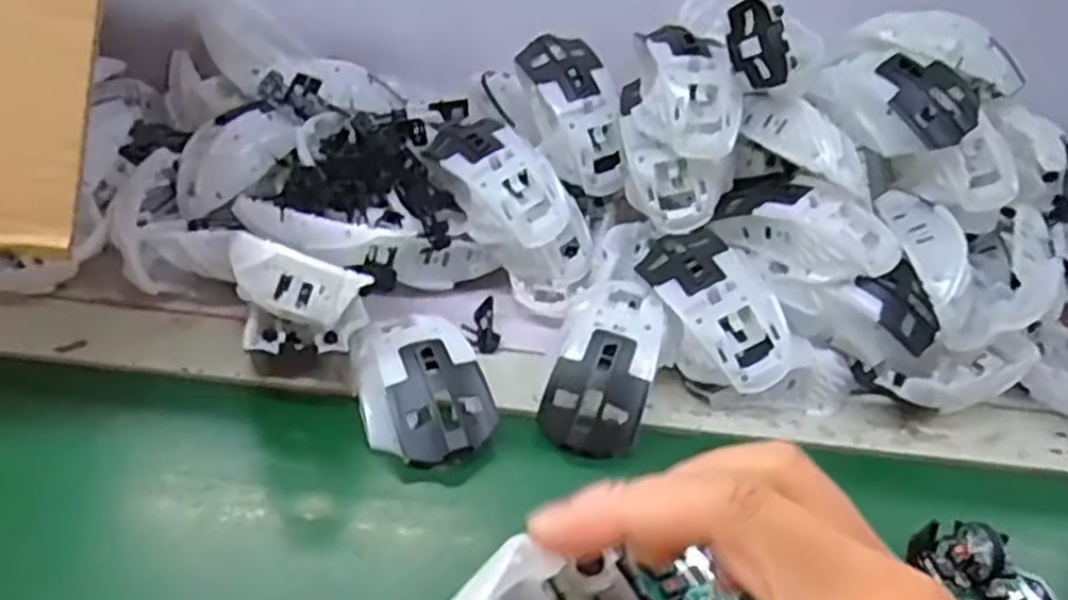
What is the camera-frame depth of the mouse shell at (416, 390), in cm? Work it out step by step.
Opposite edges: (424, 315), (425, 465)
Physical size across the view ~ 8.0 cm
Size in pixels = sqrt((425 - 424)**2 + (465 - 315)**2) = 150 px
Focal length ~ 800 px
Depth = focal length * physical size / size in pixels = 800 * 8.0 / 150 = 42.7 cm
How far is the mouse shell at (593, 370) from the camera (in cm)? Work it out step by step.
Opposite edges: (633, 281), (576, 454)
Physical size across the view ~ 10.4 cm
Size in pixels = sqrt((633 - 576)**2 + (454 - 281)**2) = 182 px
Depth = focal length * physical size / size in pixels = 800 * 10.4 / 182 = 45.7 cm
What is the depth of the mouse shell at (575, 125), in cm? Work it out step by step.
Opposite edges: (550, 34), (604, 197)
Physical size across the view ~ 11.3 cm
Size in pixels = sqrt((604 - 550)**2 + (197 - 34)**2) = 172 px
Depth = focal length * physical size / size in pixels = 800 * 11.3 / 172 = 52.6 cm
